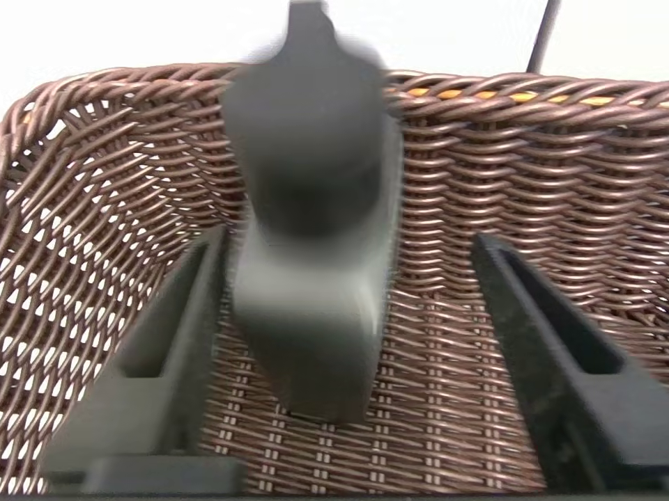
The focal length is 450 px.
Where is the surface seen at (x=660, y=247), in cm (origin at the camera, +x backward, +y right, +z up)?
(-16.7, 11.8, 0.1)

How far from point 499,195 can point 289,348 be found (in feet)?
0.313

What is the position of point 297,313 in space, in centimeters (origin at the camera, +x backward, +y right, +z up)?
(-9.9, -0.8, -1.4)

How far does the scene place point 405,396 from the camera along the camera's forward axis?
0.603 ft

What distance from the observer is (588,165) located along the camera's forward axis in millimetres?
147

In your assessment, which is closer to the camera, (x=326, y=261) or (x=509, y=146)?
(x=326, y=261)

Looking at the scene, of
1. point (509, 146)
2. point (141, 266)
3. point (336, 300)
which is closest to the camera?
point (336, 300)

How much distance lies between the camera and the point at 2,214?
0.476 ft

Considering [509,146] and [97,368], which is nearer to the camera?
[509,146]

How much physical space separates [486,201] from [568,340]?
2.99 inches

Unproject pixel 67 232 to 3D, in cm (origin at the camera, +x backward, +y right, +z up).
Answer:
(-17.0, -10.5, 0.7)

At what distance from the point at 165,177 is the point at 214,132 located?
37 millimetres

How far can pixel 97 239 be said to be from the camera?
184mm

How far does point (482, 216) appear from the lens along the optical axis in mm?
169

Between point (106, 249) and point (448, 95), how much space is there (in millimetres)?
148

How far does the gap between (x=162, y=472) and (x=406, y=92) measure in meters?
0.122

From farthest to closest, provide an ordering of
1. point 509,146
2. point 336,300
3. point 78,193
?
point 78,193 > point 509,146 > point 336,300

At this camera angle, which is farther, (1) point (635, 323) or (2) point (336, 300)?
(1) point (635, 323)

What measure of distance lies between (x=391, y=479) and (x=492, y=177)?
0.381 ft

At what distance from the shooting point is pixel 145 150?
0.577ft

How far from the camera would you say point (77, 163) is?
168 mm

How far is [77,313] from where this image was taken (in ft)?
0.574

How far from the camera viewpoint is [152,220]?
0.198 m
